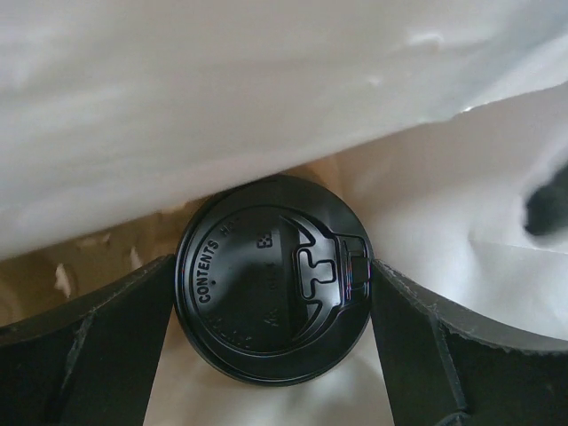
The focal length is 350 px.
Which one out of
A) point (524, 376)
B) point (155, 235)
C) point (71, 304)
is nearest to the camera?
point (524, 376)

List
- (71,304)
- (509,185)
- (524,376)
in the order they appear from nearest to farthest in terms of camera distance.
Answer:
(524,376) < (71,304) < (509,185)

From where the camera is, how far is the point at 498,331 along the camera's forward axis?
0.263ft

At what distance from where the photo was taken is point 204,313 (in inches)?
5.23

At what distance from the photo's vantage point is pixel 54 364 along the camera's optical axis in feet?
0.230

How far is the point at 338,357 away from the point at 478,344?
0.248 ft

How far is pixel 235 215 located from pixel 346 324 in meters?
0.062

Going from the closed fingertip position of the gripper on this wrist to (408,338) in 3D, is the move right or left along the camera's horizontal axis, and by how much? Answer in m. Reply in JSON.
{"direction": "right", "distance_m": 0.042}

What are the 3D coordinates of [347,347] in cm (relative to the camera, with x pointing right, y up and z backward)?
(2.3, -5.2, -13.5)

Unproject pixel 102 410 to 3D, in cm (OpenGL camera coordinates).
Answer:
(-4.9, -5.0, -8.9)

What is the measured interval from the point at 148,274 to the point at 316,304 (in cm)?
6.4

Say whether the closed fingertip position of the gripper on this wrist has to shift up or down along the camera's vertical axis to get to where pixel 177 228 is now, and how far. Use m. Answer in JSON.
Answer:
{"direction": "up", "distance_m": 0.019}

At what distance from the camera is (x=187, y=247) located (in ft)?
0.445

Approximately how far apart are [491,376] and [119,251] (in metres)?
0.142

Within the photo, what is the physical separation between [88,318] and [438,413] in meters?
0.088

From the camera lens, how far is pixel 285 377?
13.3cm

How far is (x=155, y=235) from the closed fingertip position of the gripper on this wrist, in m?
0.054

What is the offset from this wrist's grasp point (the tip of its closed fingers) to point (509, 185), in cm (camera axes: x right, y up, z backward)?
(12.6, 4.0, -3.5)

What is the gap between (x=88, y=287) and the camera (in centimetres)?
14.4

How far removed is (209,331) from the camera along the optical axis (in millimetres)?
132

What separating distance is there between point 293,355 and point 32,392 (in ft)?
0.289

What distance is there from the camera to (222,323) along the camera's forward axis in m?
0.133

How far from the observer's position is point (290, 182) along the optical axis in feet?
0.465

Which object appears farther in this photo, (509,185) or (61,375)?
(509,185)

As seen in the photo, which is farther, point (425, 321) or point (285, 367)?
point (285, 367)

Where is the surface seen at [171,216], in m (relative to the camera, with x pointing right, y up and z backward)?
(-0.054, 0.000, -0.157)

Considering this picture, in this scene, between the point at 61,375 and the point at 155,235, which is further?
the point at 155,235
